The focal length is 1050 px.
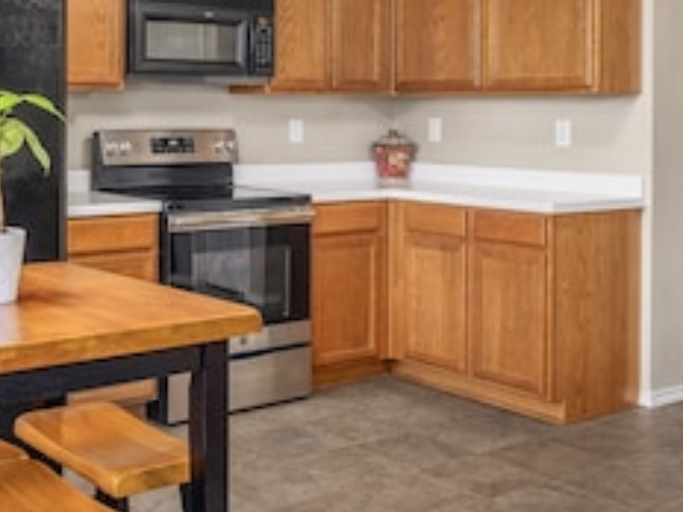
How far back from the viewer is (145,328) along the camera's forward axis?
5.73 feet

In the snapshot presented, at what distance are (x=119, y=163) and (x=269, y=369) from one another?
1.11 m

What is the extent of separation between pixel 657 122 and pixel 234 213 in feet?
6.07

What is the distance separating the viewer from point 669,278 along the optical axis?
4.78 metres

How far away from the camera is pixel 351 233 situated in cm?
490

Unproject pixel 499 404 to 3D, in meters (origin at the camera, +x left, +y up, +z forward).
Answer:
(-0.65, -0.62, 4.69)

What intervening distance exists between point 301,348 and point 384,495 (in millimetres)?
1182

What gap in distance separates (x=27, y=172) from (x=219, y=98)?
157cm

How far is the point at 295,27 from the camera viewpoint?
4.95m

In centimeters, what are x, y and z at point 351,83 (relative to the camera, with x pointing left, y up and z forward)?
(-4, 86, 521)

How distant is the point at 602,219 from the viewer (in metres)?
4.53

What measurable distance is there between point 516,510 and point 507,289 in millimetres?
1223

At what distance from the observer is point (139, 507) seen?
348cm

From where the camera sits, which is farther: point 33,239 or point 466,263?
point 466,263

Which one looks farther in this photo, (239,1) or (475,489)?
(239,1)

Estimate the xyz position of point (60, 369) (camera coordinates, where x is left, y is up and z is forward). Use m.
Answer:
(0.46, -0.18, 1.69)

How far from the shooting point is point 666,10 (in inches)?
182

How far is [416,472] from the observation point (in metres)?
3.85

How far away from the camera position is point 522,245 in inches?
175

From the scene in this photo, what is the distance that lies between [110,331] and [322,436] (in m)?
2.58

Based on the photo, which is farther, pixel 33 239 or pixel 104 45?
pixel 104 45
